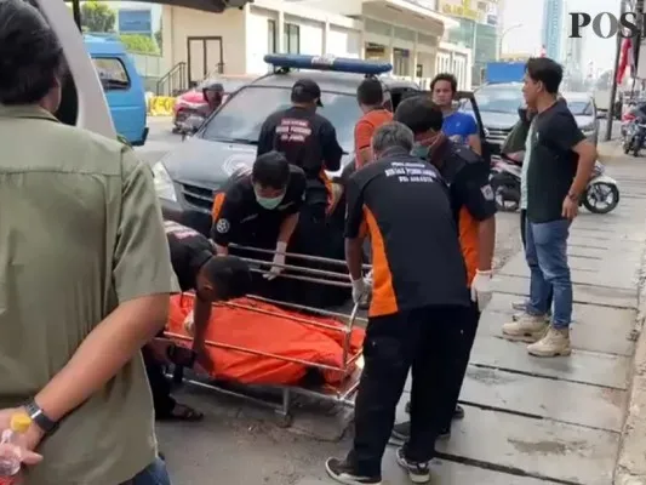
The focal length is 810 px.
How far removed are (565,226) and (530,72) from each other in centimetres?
93

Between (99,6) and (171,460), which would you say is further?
(99,6)

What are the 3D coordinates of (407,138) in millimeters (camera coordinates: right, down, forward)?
(346, -423, 3320)

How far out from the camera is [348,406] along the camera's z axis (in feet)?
13.3

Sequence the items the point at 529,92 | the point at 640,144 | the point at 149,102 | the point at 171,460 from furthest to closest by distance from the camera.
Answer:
1. the point at 149,102
2. the point at 640,144
3. the point at 529,92
4. the point at 171,460

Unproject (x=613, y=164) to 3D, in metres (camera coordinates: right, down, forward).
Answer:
(6.10, -1.64, 17.11)

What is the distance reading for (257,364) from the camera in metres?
3.73

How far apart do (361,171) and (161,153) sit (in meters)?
12.3

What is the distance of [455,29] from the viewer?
65.2 meters

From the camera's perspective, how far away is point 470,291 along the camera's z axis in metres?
3.61

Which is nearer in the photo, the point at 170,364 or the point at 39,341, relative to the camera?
the point at 39,341

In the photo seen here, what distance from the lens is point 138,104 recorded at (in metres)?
13.3

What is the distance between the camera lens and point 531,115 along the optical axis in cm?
577

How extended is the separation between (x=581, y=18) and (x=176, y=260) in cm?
710

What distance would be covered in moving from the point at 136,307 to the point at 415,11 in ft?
147

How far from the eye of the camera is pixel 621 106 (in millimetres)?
33189

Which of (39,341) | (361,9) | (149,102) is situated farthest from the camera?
(361,9)

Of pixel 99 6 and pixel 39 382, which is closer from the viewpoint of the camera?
pixel 39 382

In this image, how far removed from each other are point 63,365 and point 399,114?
8.34 feet

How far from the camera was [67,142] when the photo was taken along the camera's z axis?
150 centimetres

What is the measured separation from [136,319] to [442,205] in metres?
1.89

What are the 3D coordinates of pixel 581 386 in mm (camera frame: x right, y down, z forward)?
(1447, 805, 4570)

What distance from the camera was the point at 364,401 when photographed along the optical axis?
3229mm
